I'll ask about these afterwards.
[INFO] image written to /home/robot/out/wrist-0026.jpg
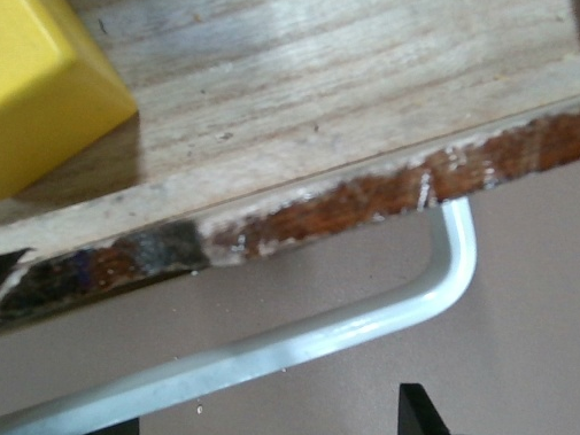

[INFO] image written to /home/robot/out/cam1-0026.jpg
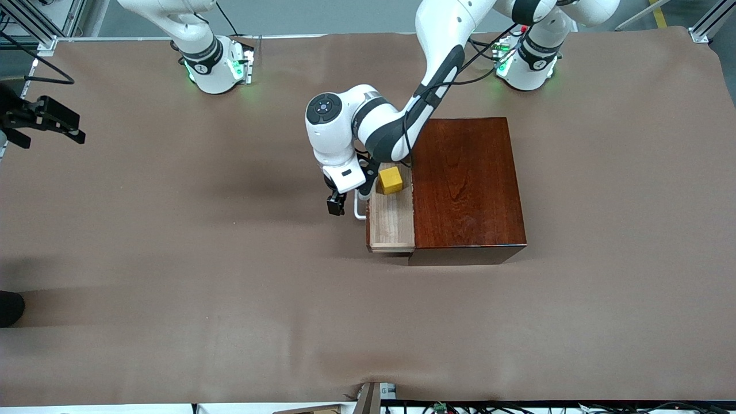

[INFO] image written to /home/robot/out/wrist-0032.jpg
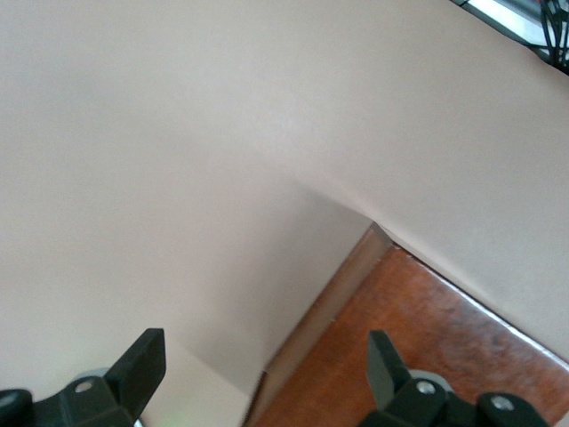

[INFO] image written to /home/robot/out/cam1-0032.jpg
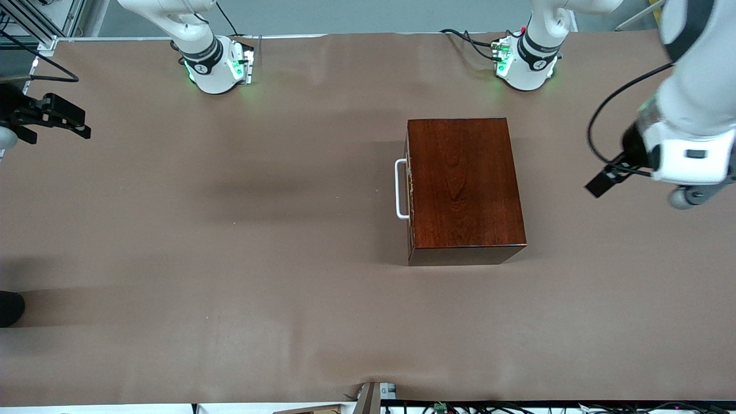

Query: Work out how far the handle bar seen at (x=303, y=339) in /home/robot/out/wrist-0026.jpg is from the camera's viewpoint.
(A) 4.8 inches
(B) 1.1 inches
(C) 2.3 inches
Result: A
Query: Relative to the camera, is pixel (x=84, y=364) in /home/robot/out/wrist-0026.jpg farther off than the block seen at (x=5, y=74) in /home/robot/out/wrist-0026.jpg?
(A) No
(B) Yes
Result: B
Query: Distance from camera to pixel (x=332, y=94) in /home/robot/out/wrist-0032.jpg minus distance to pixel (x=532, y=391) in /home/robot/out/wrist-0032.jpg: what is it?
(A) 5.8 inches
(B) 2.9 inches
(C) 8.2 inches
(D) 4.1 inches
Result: C
